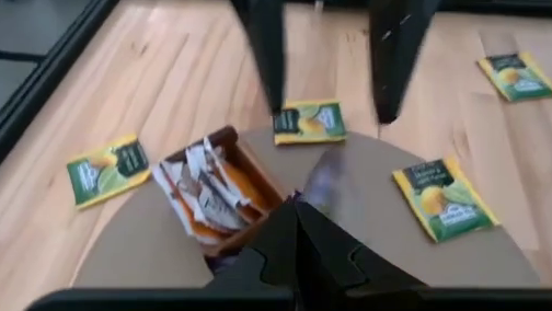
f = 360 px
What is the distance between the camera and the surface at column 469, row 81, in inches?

16.9 inches

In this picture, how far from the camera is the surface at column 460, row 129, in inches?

15.1 inches

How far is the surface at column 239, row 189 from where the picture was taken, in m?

0.251 meters

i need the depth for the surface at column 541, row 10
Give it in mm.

501 millimeters

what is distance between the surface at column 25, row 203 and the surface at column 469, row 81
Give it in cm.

49.9 centimeters

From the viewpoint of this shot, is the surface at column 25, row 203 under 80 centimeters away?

yes

